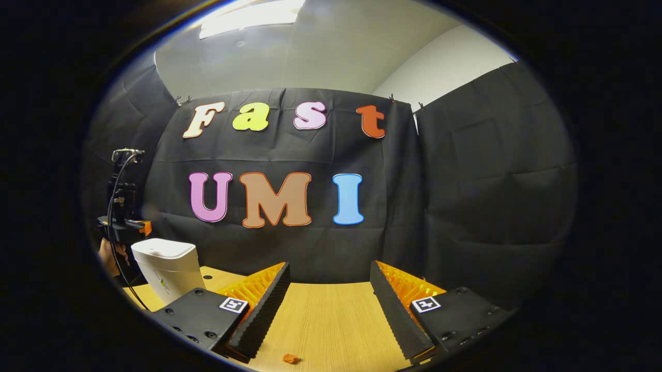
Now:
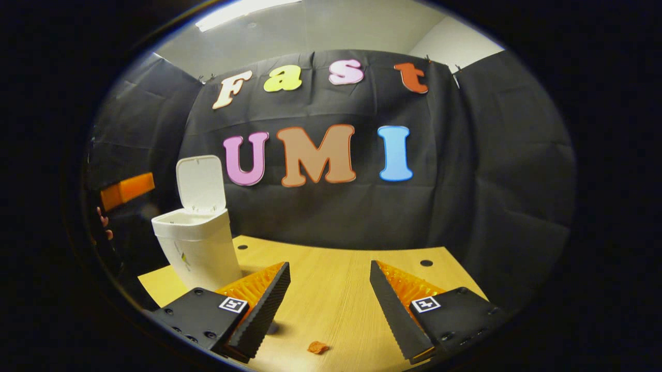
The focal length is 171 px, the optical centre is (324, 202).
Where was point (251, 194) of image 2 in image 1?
[213, 230]
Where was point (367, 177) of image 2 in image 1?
[322, 221]
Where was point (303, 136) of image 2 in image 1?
[263, 181]
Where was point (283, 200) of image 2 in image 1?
[243, 239]
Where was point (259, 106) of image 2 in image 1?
[226, 144]
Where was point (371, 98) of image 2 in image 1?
[329, 145]
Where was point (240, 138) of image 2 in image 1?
[205, 175]
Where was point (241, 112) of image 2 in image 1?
[209, 147]
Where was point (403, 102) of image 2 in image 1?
[360, 147]
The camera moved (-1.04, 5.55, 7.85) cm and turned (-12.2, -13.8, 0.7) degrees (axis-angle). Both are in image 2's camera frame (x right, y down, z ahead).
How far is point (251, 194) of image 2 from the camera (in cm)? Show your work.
Match in image 1: (213, 230)
Lens distortion: too large to triangulate
Depth by eye ≈ 87.7 cm
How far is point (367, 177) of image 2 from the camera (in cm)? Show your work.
Match in image 1: (322, 221)
Lens distortion: small
Without the rotation = (322, 221) rotated by (12.2, 13.8, -0.7) degrees = (364, 184)
Shift in y = 184 - 177 = 7 px, too small to triangulate
Depth by eye ≈ 76.8 cm
